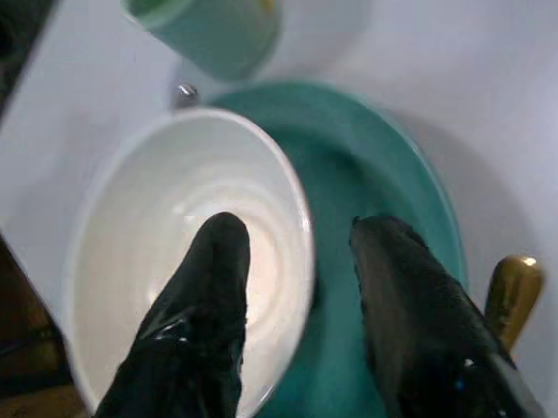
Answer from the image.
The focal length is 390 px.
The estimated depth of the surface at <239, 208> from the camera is 18 centimeters.
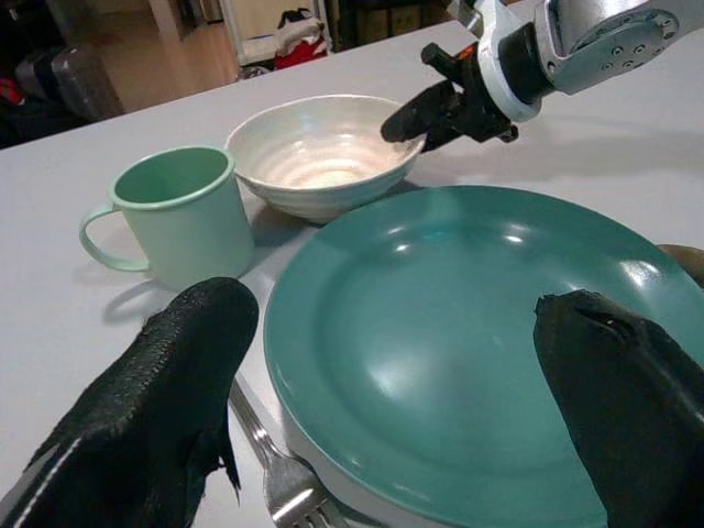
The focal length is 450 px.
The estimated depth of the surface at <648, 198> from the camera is 34 centimeters.
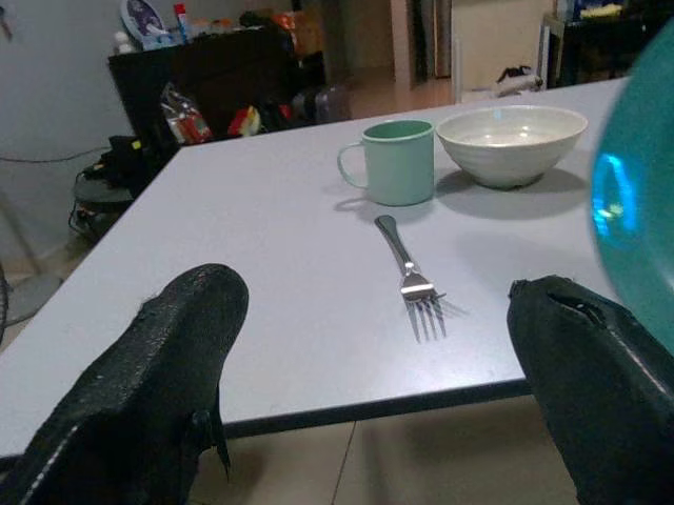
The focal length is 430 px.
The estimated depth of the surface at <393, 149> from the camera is 42 centimeters.
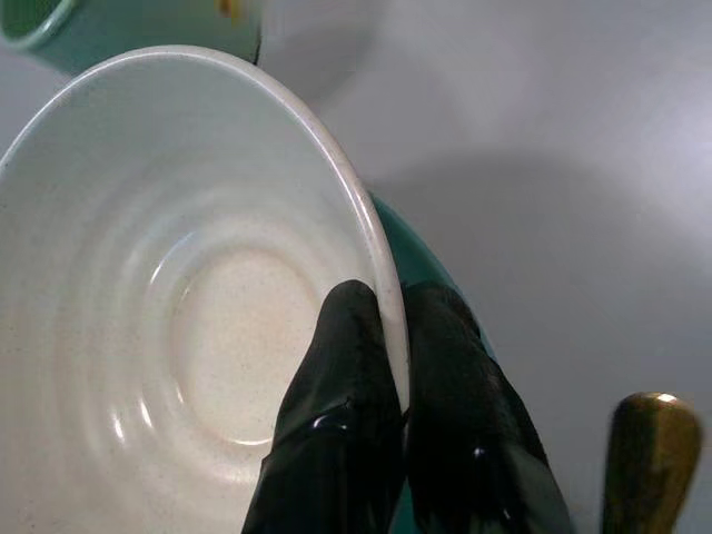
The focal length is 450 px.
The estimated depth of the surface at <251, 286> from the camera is 15 centimeters.
